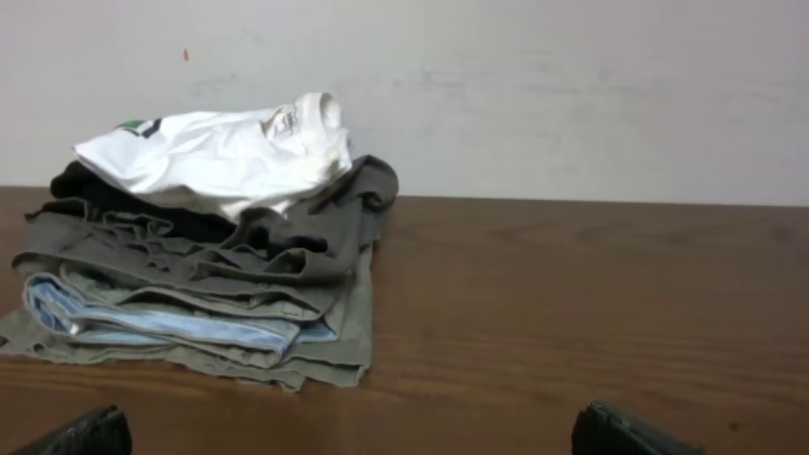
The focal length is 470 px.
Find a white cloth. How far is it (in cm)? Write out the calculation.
Pixel: (221, 164)
Edge pixels: (110, 183), (347, 145)
Apparent span = sqrt((347 - 110)^2 + (183 - 145)^2) = 240 px
Real span ≈ 19.4 cm
Distance = focal length * real span / apparent span = 470 * 19.4 / 240 = 38.0 cm
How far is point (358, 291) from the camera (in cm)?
40.0
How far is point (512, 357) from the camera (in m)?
0.361
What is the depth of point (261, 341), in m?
0.313
